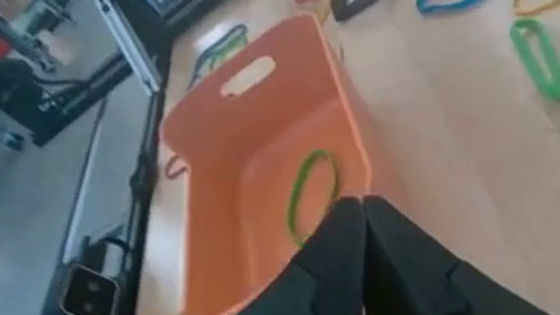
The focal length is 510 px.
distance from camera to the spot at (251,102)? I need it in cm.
Around 38.5 centimetres.
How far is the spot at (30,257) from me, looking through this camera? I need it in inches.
98.6 inches or so.
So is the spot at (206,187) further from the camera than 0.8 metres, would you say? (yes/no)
No.
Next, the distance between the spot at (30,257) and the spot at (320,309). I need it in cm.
My estimate is 275.3 centimetres.
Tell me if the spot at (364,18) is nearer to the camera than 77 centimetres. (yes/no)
Yes.
